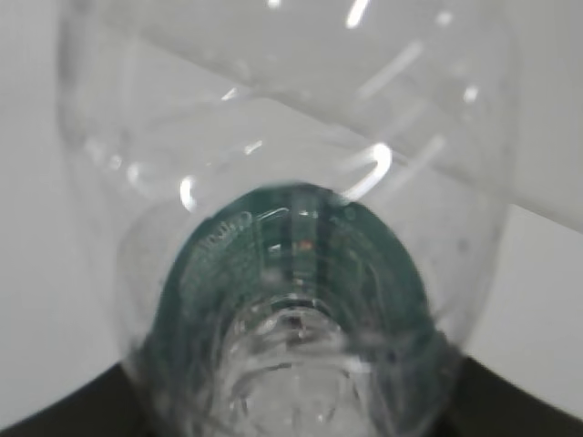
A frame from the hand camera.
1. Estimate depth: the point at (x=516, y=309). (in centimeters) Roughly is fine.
40 cm
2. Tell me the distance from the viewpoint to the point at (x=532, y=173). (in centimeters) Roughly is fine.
49 cm
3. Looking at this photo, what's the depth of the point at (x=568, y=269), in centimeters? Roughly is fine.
46 cm
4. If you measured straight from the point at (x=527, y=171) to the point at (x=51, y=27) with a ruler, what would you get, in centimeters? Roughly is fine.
55 cm
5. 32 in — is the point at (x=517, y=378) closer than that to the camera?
yes
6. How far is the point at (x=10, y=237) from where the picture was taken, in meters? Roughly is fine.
0.32 m
